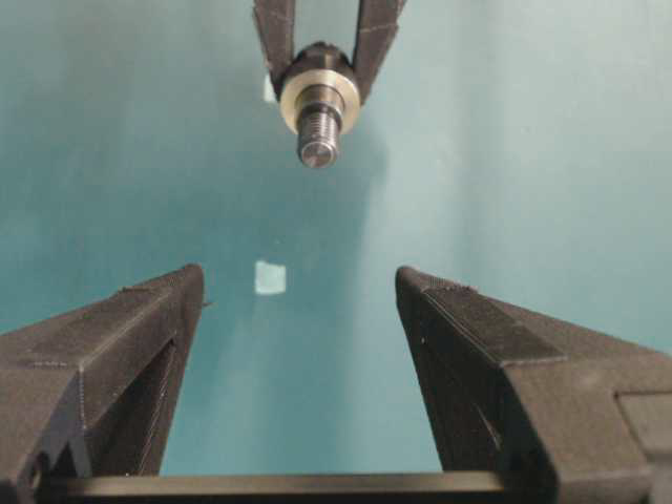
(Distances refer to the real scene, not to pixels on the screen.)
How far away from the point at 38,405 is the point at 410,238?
0.668ft

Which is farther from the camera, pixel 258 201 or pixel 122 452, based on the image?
pixel 258 201

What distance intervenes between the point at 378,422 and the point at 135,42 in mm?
184

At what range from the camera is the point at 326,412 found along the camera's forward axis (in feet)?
0.800

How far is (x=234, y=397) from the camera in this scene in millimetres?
242

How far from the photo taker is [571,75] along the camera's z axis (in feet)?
0.964

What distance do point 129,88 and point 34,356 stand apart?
0.206 metres

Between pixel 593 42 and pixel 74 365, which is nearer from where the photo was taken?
pixel 74 365

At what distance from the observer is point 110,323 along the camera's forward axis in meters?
0.103

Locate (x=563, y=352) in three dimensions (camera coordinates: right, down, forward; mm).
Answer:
(31, 14, 87)

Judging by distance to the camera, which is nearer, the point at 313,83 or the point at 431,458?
the point at 313,83

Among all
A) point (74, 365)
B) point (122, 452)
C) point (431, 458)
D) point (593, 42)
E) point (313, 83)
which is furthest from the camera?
point (593, 42)

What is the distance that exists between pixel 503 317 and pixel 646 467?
0.040 metres

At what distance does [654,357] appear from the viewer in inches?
3.34

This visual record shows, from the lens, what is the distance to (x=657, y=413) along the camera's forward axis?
0.245 feet

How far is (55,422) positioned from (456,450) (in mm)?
73

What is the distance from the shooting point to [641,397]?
0.077 meters

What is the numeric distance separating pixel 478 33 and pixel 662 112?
89mm

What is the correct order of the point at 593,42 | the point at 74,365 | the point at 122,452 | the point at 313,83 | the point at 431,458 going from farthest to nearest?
the point at 593,42
the point at 431,458
the point at 313,83
the point at 122,452
the point at 74,365

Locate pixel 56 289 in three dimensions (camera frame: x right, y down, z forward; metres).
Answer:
(-0.099, 0.015, 0.247)

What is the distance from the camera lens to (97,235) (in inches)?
10.01

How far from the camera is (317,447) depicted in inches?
9.40

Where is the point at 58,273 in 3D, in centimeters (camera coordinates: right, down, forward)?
(-9.9, 1.0, 24.9)
